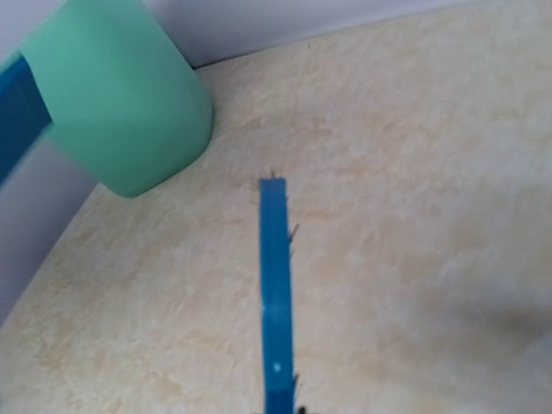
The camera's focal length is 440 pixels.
### please estimate depth for the spot at (474,189)
Measure in cm. No need to be exact.
32 centimeters.

### Hey, which is nearer the camera, the spot at (497,105) or the spot at (123,50)?
The spot at (497,105).

### I wonder if the spot at (500,230) is further away from the camera than the spot at (480,394). Write 1 for yes and 0 for no.
1

### how far away is the spot at (483,166) from the camera in this shot
Measure in cm. No need to be exact.
32 centimeters.

### What's the 3D distance the spot at (474,189) to the spot at (480,394)? Measure in cm. No need to be exact.
15 centimeters.

### Find the distance between the spot at (354,45) and the camera. Measure in cm. No need to be exact.
56 centimeters.

